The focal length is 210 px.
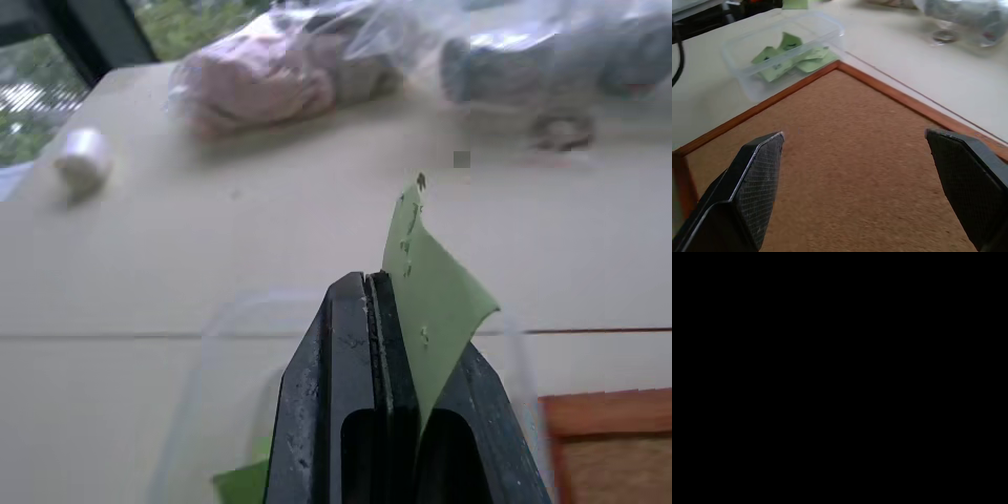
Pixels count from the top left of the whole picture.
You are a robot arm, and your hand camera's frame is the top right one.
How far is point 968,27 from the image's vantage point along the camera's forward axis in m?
0.332

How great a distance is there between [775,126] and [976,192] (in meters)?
0.252

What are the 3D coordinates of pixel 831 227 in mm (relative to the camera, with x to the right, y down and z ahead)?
(-5, 90, 181)

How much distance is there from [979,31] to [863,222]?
1.108ft

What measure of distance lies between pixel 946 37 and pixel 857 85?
0.204m

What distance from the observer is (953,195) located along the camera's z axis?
0.079 metres

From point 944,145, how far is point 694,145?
1.001ft

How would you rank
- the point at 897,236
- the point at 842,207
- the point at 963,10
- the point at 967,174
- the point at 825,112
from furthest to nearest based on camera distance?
the point at 963,10 → the point at 825,112 → the point at 842,207 → the point at 897,236 → the point at 967,174

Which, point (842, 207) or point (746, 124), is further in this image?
point (746, 124)

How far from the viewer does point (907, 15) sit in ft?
1.543

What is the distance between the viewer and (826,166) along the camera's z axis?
0.741 ft

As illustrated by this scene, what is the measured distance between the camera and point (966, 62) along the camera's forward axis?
0.318 meters

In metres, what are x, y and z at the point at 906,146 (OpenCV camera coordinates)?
(0.077, 0.023, 0.230)

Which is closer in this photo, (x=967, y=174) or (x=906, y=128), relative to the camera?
(x=967, y=174)

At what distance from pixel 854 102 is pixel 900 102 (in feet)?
0.202

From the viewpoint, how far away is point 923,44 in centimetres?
37.5

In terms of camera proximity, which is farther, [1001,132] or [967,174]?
[1001,132]

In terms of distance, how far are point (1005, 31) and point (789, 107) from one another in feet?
1.143

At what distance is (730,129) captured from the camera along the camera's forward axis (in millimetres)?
291

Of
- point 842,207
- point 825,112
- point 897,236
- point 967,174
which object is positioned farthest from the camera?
point 825,112

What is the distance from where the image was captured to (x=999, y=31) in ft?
1.019

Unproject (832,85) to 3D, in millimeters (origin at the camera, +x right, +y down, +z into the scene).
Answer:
(-8, -65, 330)

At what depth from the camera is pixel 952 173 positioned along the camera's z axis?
0.079 meters
